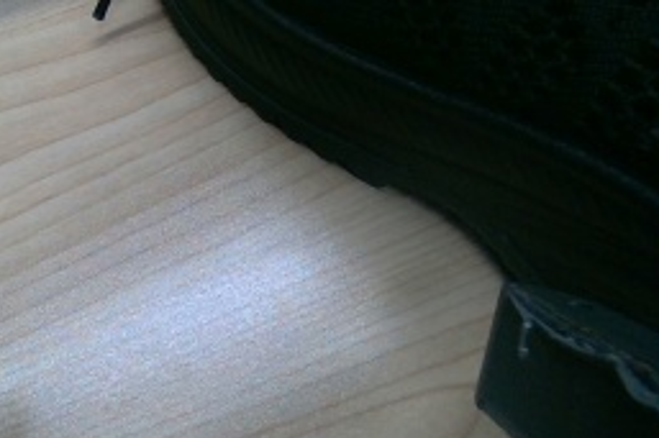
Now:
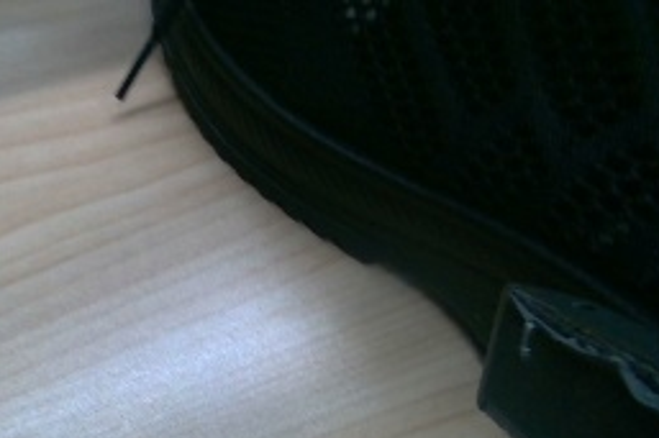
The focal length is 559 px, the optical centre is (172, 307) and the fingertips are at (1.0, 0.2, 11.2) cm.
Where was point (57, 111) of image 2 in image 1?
[32, 38]
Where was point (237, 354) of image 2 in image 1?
[233, 293]
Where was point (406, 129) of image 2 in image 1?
[417, 23]
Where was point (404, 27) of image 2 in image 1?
out of view
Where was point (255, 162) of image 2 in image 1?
[250, 79]
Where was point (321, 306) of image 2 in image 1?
[327, 235]
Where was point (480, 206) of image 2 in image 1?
[505, 108]
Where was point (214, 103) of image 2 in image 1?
[201, 15]
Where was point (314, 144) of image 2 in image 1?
[312, 52]
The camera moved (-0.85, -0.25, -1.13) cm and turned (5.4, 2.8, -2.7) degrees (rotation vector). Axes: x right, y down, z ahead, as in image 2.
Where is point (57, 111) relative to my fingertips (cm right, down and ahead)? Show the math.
Match in image 1: (32, 38)
Lens distortion: small
Corrected for the turn = (32, 38) rotated by (-5.4, -2.8, 2.7) degrees = (20, 91)
Disparity in x = 20 - 57 = -37 px
Pixels from centre = 20 - 172 = -152 px
Depth = (focal length * move right - pixels from centre * move ahead) / disparity = (559 * (-0.85) - (-152) * (-1.13)) / (-37) = (-475.15 - 171.76) / (-37) = -646.91 / (-37) = 17.5 cm
Right of the camera = (x - centre x) * depth / focal length = (57 - 172) * 17.5 / 559 = -3.6 cm
Down from the camera = (y - centre y) * depth / focal length = (111 - 307) * 17.5 / 559 = -6.1 cm
From the fingertips = (right, down, depth) - fingertips = (-3.6, -6.1, 17.5) - (1.0, 0.2, 11.2) = (-4.6, -6.3, 6.3) cm
Between the fingers? no
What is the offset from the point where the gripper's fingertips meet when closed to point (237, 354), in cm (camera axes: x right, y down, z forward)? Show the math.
Match in image 1: (233, 293)
Lens distortion: small
Corrected for the turn = (233, 293) rotated by (-5.4, -2.8, 2.7) degrees = (205, 348)
Disparity in x = 205 - 237 = -32 px
Pixels from centre = 205 - 172 = 33 px
Depth = (focal length * move right - pixels from centre * move ahead) / disparity = (559 * (-0.85) - 33 * (-1.13)) / (-32) = (-475.15 - (-37.29)) / (-32) = -437.86 / (-32) = 13.7 cm
Right of the camera = (x - centre x) * depth / focal length = (237 - 172) * 13.7 / 559 = 1.6 cm
Down from the camera = (y - centre y) * depth / focal length = (354 - 307) * 13.7 / 559 = 1.2 cm
From the fingertips = (right, down, depth) - fingertips = (1.6, 1.2, 13.7) - (1.0, 0.2, 11.2) = (0.6, 1.0, 2.5) cm
Between the fingers? no
